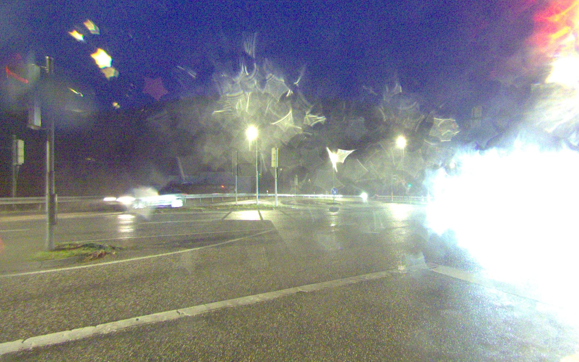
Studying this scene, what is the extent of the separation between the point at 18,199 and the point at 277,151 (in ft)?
43.8

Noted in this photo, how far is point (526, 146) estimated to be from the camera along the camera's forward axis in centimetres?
1726

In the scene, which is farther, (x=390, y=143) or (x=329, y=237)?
(x=390, y=143)

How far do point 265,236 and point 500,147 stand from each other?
1615cm

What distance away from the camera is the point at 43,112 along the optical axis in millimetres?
6093

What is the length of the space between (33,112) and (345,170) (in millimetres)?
21361

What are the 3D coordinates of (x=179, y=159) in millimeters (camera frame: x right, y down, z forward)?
(-24719, -4649, 70903)

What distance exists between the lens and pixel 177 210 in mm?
15012

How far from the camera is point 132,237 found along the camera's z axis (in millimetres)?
7838

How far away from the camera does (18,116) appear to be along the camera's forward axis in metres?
5.95

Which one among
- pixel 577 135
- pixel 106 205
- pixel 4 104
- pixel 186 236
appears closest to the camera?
pixel 4 104

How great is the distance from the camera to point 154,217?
12262 millimetres

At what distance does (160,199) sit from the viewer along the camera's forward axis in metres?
18.4

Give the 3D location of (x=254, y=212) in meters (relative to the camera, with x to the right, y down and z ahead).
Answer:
(-1.56, 1.35, 14.04)

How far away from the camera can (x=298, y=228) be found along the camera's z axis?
9.76m

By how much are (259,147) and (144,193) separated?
7.15 metres

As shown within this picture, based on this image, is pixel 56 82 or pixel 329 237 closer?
pixel 56 82

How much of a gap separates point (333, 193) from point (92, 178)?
59.1 ft

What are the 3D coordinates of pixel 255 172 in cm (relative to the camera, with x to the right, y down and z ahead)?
(-213, -53, 1979)

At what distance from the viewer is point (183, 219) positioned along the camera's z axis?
11.5m

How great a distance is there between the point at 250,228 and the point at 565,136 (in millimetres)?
17134

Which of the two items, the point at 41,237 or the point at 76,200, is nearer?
the point at 41,237

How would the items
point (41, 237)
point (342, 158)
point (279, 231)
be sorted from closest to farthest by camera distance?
point (41, 237)
point (279, 231)
point (342, 158)
